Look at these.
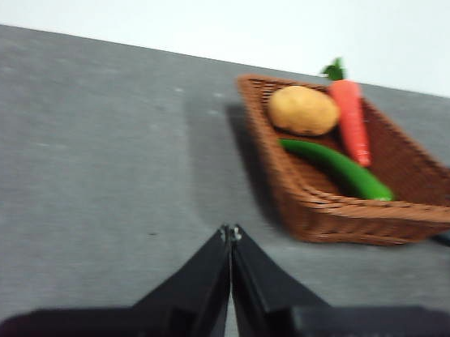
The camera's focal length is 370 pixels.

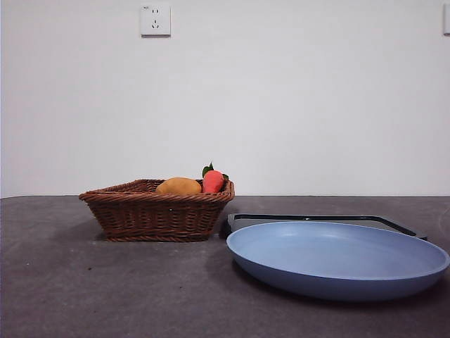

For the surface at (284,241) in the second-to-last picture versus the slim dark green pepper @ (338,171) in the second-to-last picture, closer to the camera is the surface at (284,241) in the second-to-last picture.
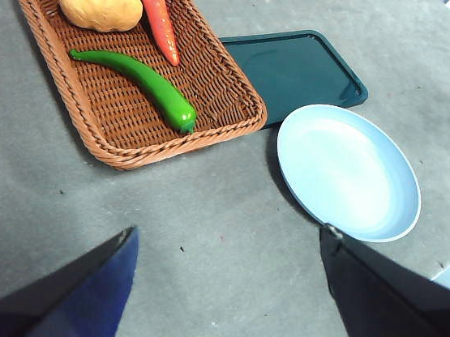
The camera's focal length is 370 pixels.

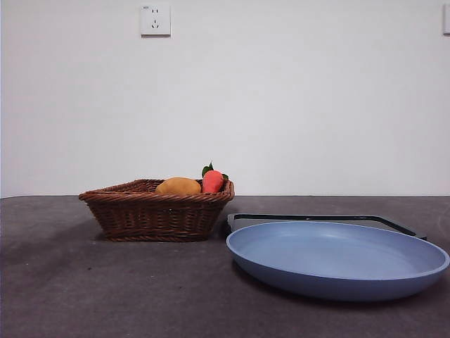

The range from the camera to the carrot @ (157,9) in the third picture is 17.5 inches.
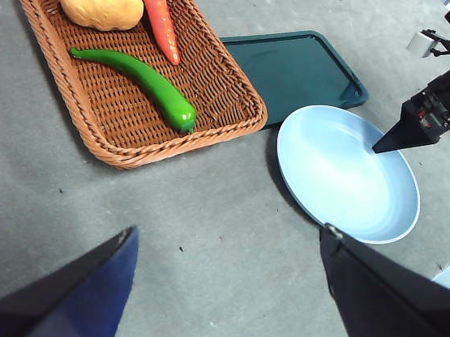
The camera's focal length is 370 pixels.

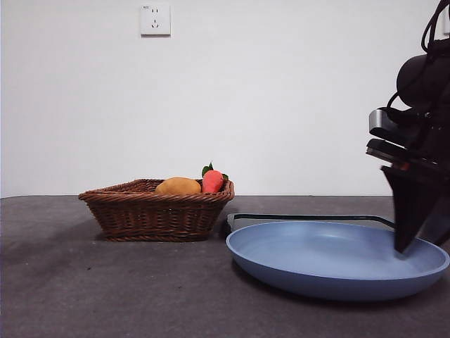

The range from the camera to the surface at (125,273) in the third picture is 4.5 inches.
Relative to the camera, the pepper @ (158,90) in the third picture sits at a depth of 15.4 inches.
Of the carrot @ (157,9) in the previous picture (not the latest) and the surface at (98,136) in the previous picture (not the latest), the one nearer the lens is the surface at (98,136) in the previous picture (not the latest).
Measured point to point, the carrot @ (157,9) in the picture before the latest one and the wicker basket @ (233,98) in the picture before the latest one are 5.7 inches apart.
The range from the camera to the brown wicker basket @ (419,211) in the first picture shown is 11.4 inches.
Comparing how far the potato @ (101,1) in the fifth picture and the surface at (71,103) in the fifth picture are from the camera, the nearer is the surface at (71,103) in the fifth picture.
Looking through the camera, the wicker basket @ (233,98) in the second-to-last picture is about 16.4 inches away.
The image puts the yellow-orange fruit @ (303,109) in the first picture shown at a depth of 17.9 inches.
